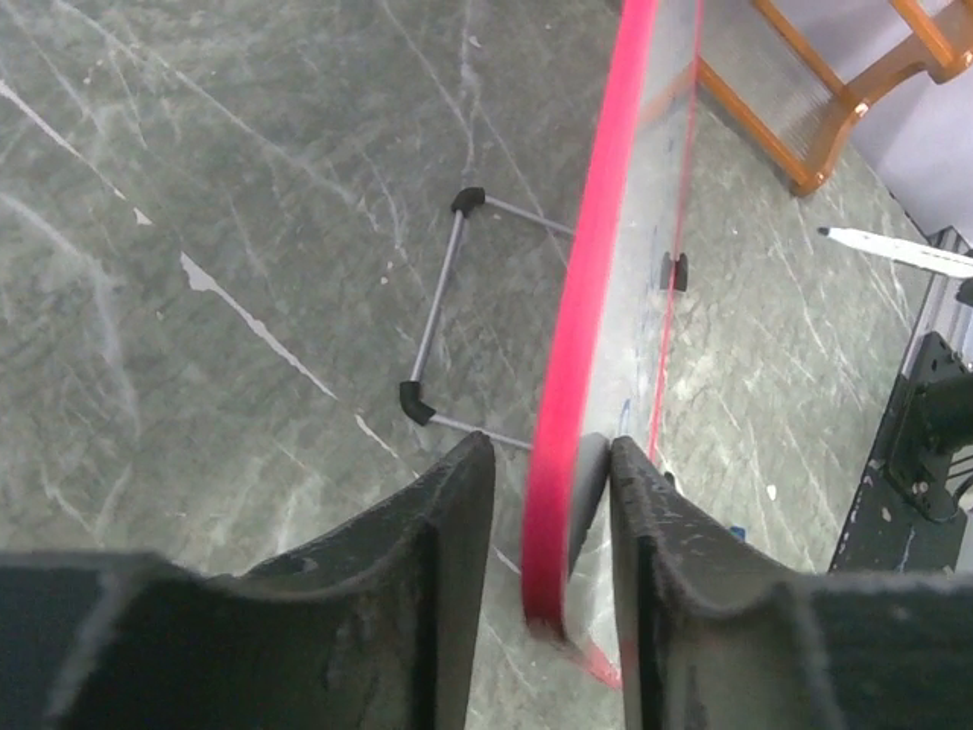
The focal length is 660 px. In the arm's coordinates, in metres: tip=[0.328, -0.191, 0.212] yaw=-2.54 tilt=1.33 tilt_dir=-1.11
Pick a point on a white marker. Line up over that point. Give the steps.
White marker: pixel (961, 266)
Going straight down, the gripper lands at: (344, 549)
Offset right in the image ≈ 0.195 m
Offset up in the image ≈ 0.111 m
Image right, in the arm's axes = (cos(yaw), sin(yaw)) = (cos(-2.54), sin(-2.54)) = (-0.824, -0.566)
Image up, in the arm's axes = (-sin(yaw), cos(yaw)) = (0.566, -0.824)
Move = offset right · image right + offset up · image up = 0.195 · (-0.824, -0.566) + 0.111 · (0.566, -0.824) = (-0.098, -0.202) m
Goal = tip + move = (0.328, -0.191) + (-0.098, -0.202) = (0.230, -0.393) m
Length of the move = √((-0.098)² + (-0.202)²) = 0.225 m
Lined up before the move (within 0.02 m)? 0.225 ≥ 0.02, so no
